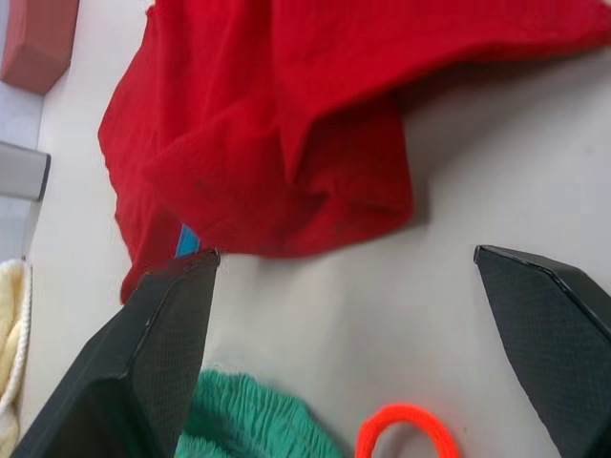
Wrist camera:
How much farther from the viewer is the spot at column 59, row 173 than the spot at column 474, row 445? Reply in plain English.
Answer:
From the viewpoint, the spot at column 59, row 173 is farther than the spot at column 474, row 445 by approximately 330 millimeters.
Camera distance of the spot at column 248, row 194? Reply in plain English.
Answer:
The estimated depth of the spot at column 248, row 194 from the camera is 117 millimeters.
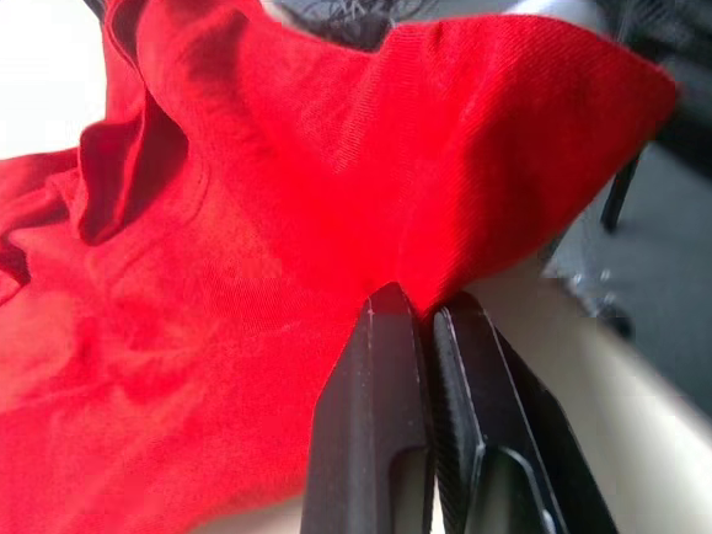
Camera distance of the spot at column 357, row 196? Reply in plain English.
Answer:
The estimated depth of the spot at column 357, row 196 from the camera is 109 millimeters.
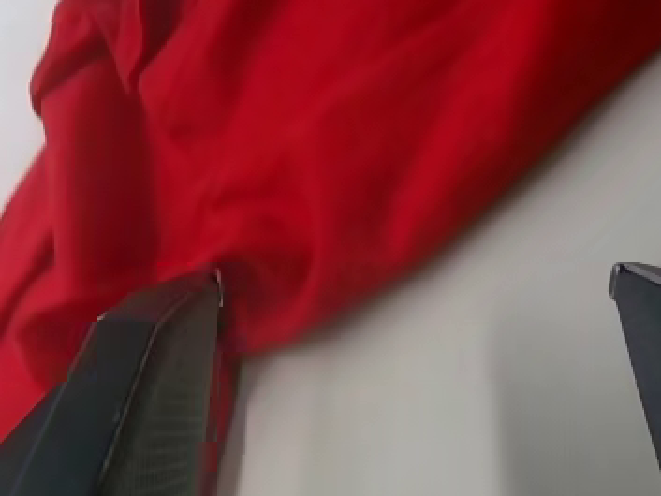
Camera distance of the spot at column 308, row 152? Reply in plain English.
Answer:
The estimated depth of the spot at column 308, row 152 from the camera is 135 millimeters.
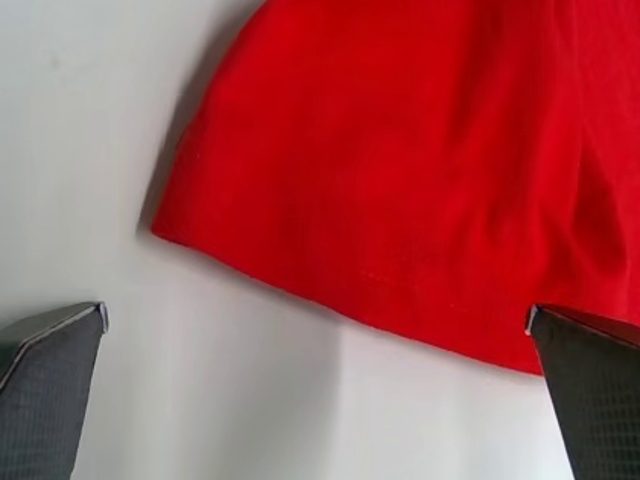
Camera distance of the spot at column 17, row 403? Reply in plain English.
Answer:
The estimated depth of the spot at column 17, row 403 from the camera is 65 millimeters.
